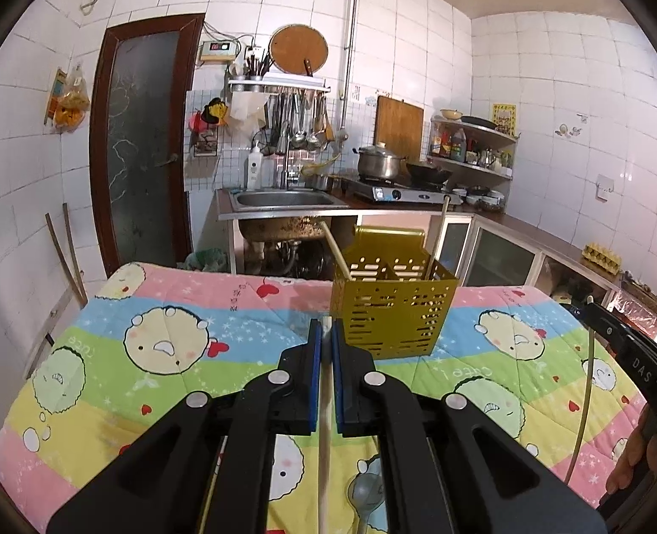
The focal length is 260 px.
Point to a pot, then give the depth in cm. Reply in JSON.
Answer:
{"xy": [378, 162], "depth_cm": 131.9}

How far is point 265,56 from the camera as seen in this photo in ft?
3.642

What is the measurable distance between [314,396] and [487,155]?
7.115ft

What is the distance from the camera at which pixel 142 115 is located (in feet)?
3.300

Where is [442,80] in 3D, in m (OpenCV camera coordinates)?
(0.960, -1.554, 1.634)

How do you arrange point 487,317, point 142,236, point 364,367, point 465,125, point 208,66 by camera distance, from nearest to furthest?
1. point 364,367
2. point 487,317
3. point 208,66
4. point 142,236
5. point 465,125

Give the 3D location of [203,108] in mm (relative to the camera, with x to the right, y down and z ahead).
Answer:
(-687, -872, 1136)

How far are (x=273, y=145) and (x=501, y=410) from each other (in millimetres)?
1516

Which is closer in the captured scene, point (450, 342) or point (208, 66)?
point (450, 342)

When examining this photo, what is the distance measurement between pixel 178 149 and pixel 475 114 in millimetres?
2414

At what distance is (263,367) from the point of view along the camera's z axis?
0.310 metres

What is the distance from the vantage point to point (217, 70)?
1060 mm

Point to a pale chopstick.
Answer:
(324, 437)

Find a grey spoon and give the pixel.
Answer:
(363,493)

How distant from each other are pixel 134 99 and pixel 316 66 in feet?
3.626

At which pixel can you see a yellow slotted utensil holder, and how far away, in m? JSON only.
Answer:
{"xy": [393, 314], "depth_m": 0.316}

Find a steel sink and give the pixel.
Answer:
(283, 201)

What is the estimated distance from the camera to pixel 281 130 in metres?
1.313

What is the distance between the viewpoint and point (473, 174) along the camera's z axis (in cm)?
195.1

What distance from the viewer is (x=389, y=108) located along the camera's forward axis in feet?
5.146

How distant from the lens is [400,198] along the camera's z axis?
1301 mm

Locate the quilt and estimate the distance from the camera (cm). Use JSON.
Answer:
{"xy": [155, 340], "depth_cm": 31.0}

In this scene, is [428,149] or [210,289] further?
[428,149]
